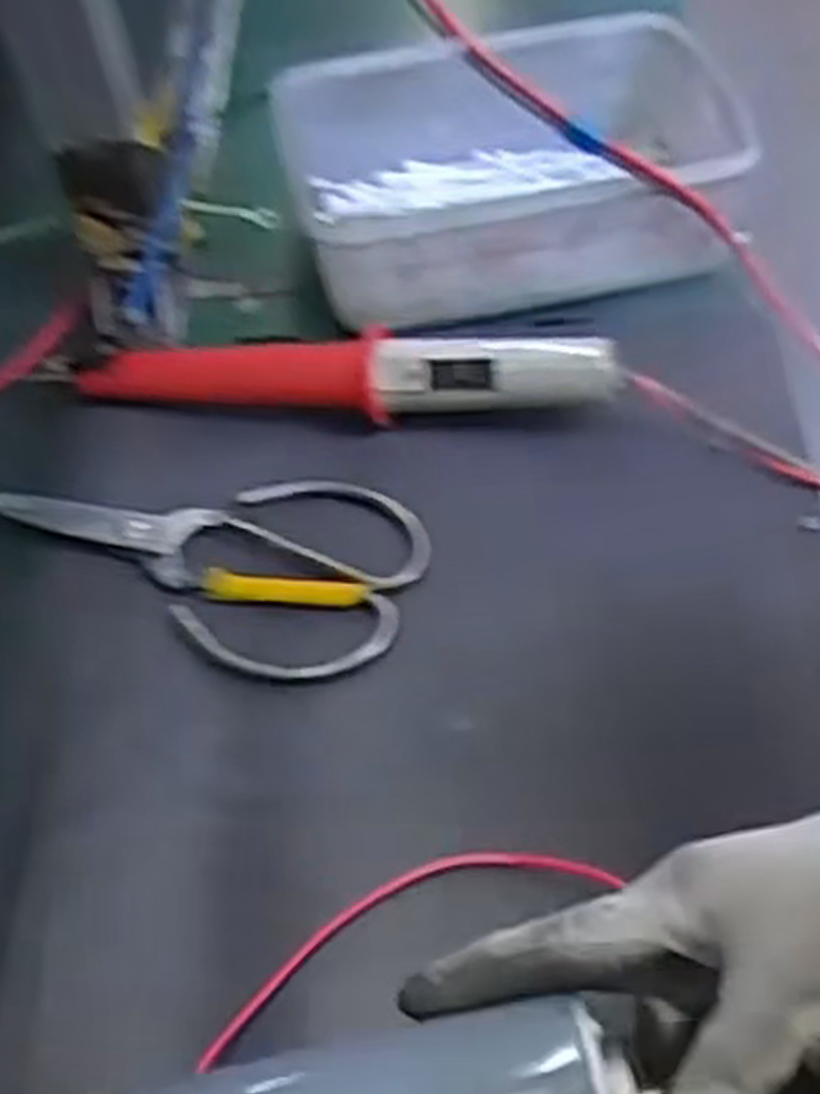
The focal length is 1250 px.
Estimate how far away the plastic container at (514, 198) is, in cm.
66.6
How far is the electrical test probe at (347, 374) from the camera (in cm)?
58.0
